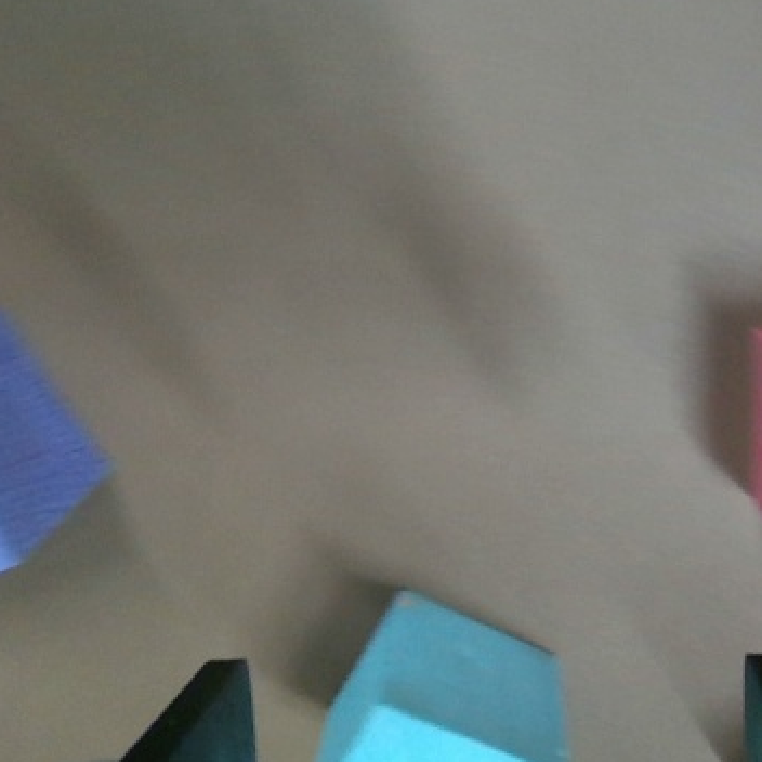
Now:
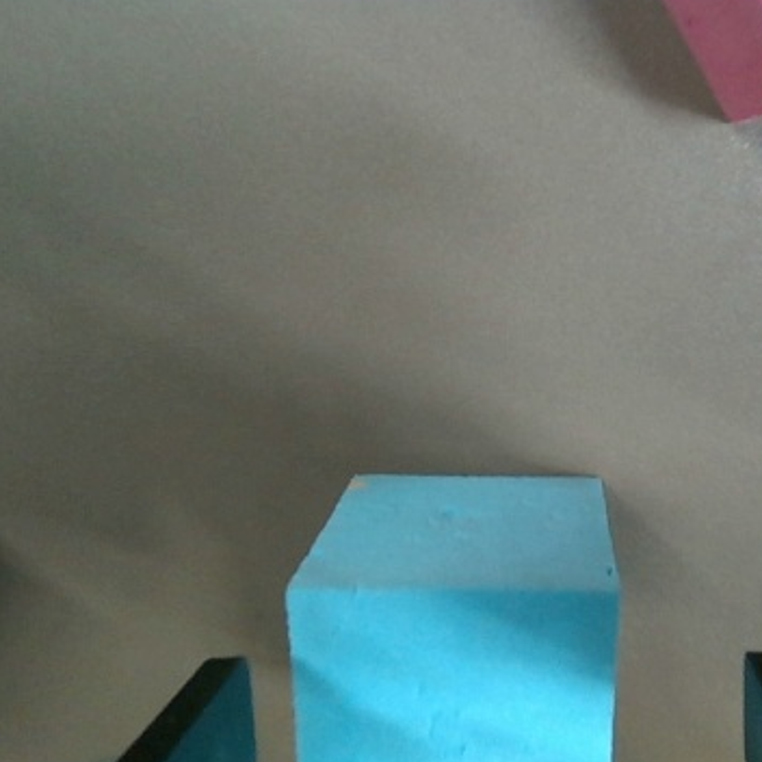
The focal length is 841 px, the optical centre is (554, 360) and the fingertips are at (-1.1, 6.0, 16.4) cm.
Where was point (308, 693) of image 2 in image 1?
[339, 752]
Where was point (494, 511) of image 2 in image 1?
[490, 666]
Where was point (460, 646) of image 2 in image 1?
out of view
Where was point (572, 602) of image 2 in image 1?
out of view
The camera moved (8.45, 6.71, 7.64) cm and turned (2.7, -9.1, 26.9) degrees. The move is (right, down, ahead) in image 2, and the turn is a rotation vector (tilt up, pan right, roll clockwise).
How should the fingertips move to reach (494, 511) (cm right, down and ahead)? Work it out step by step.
In image 1: (490, 666)
Lens distortion: small
With the camera's turn undone = (490, 666) rotated by (-2.7, 9.1, -26.9) degrees = (779, 679)
Disparity in x = 779 − 494 = 285 px
Pixels from centre = 779 − 554 = 225 px
Depth = (focal length × move right − pixels from centre × move ahead) ÷ disparity = (841 × 8.45 − 225 × 7.64) ÷ 285 = (7106.45 − 1719) ÷ 285 = 5387.45 ÷ 285 = 18.9 cm
Right of the camera = (x − centre x) × depth ÷ focal length = (494 − 554) × 18.9 ÷ 841 = -1.3 cm
Down from the camera = (y − centre y) × depth ÷ focal length = (511 − 360) × 18.9 ÷ 841 = 3.4 cm
Offset = (right, down, depth) − fingertips = (-1.3, 3.4, 18.9) − (-1.1, 6.0, 16.4) = (-0.2, -2.6, 2.5) cm
Between the fingers? no
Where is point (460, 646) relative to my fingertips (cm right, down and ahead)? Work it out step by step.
In image 1: out of view, so can't triangulate
Estimated depth ≈ 15.4 cm
Right of the camera = (x − centre x) × depth ÷ focal length = (460 − 554) × 15.4 ÷ 841 = -1.7 cm
Down from the camera = (y − centre y) × depth ÷ focal length = (646 − 360) × 15.4 ÷ 841 = 5.2 cm
Offset = (right, down, depth) − fingertips = (-1.7, 5.2, 15.4) − (-1.1, 6.0, 16.4) = (-0.6, -0.8, -1.0) cm
Between the fingers? yes
